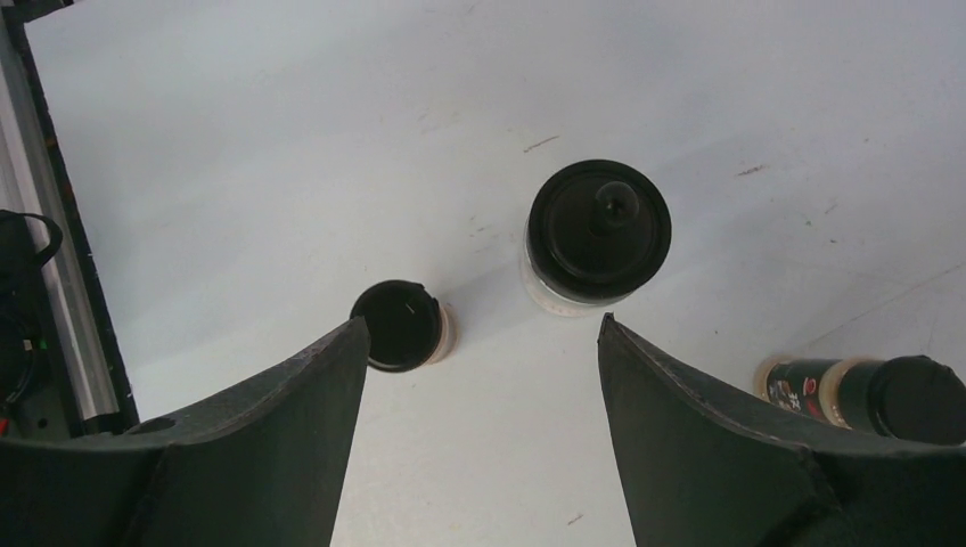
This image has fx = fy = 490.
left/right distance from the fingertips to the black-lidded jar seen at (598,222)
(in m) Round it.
Centering the tool tip on the black-lidded jar seen at (598,222) calls for a sideways translation of 0.04 m to the right.
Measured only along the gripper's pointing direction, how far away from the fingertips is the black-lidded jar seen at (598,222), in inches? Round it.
The fingertips would draw level with the black-lidded jar seen at (598,222) after a forward move of 2 in.
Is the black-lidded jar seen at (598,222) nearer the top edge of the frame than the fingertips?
Yes.
